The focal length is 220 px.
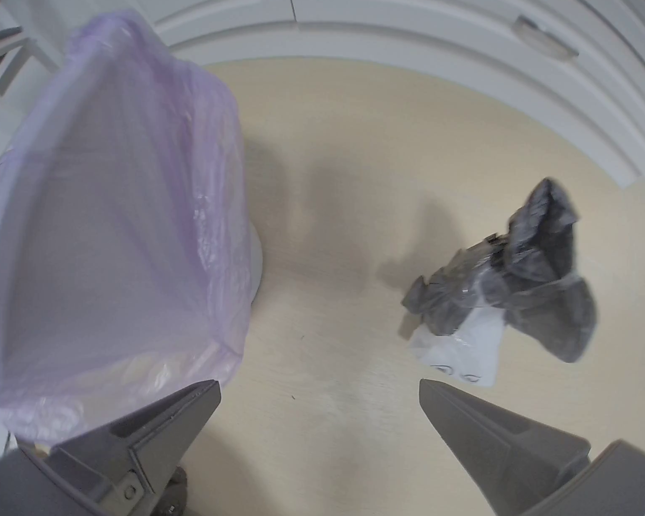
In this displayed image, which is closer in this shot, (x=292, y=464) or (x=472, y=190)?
(x=292, y=464)

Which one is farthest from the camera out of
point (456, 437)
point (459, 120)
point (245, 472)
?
point (459, 120)

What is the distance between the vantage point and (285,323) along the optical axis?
0.242m

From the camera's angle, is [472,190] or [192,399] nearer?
[192,399]

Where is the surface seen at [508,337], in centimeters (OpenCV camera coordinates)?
(23.3, 9.3, 21.0)

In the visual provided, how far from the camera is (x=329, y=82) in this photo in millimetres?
327

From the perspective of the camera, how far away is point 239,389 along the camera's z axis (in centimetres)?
22.8

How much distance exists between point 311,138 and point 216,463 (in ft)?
1.588

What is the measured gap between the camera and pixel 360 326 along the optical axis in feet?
0.764

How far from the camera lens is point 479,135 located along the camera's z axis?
27.7 cm

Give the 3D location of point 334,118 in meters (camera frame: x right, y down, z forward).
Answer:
(0.019, -0.215, 0.305)

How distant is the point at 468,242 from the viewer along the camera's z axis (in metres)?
0.242

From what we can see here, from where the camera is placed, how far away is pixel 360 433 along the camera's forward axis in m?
0.202

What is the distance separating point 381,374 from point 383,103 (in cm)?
38.7

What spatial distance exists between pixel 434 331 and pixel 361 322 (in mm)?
84

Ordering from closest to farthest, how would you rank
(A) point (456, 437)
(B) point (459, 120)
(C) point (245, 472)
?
1. (A) point (456, 437)
2. (C) point (245, 472)
3. (B) point (459, 120)

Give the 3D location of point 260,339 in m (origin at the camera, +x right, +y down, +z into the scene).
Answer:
(-0.073, 0.096, 0.241)

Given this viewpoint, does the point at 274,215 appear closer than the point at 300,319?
No

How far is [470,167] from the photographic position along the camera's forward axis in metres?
0.265

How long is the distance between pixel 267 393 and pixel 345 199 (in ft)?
0.840

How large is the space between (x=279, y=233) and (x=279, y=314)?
10.0 cm

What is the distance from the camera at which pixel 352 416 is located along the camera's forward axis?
0.209m

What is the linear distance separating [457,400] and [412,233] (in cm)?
21.4
